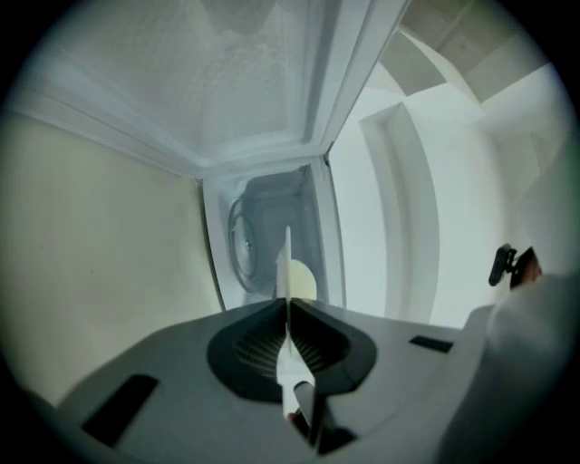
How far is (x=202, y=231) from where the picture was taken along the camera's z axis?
0.795 ft

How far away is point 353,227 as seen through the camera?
1.669 feet

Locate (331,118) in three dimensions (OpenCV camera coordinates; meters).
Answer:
(0.046, -0.124, 0.121)

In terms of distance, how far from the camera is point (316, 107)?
4.19 inches

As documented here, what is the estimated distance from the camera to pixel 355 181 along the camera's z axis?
0.503 meters

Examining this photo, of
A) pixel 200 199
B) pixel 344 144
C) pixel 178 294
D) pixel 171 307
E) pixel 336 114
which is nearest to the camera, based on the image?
pixel 336 114

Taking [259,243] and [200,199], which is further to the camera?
[259,243]

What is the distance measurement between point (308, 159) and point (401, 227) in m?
0.559

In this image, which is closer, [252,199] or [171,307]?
[171,307]

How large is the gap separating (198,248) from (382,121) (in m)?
0.869

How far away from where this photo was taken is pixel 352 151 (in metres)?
0.499

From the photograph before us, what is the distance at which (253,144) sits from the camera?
0.544 feet

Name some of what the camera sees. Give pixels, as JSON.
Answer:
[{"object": "plate", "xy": [286, 263]}, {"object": "food", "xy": [302, 282]}]

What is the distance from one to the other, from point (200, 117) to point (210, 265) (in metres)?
0.251

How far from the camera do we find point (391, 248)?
0.513 m

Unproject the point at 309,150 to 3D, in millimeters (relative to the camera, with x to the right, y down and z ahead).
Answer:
(31, -126, 193)

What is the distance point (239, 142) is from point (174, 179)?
0.122 metres

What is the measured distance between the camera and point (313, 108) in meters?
0.109
